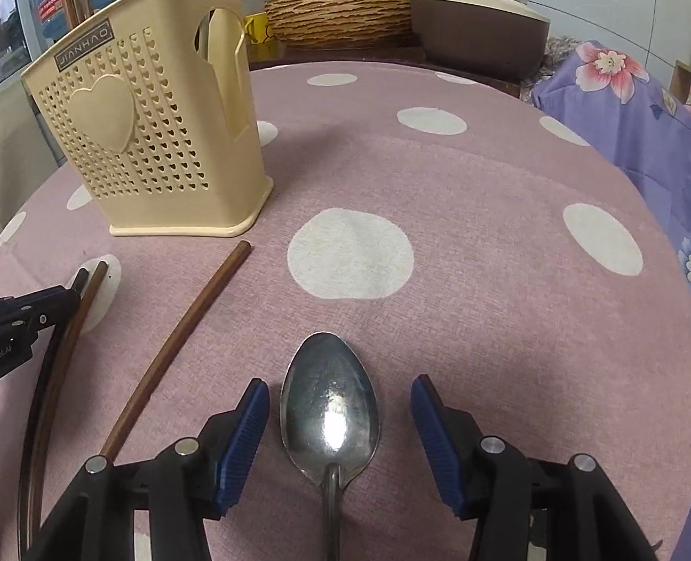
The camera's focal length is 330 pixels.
**Question:** I want to know how far the metal spoon near 330,411 is from the spot at 217,140. A rough figure will do. Don't use digits.
**Answer:** Five inches

**Question:** Give me the depth of the metal spoon near 330,411. A rough figure will do. Don't use digits.
**Answer:** Four inches

**Question:** From where the camera is, is the spot at 217,140 the more distant one compared to the spot at 258,512? Yes or no?
**Answer:** Yes

**Question:** Depth of the spot at 312,328 from the viewer? A rough figure will do. Don't use digits.
**Answer:** Six inches

**Question:** which is deeper the spot at 235,375 or the spot at 454,178
**Answer:** The spot at 454,178

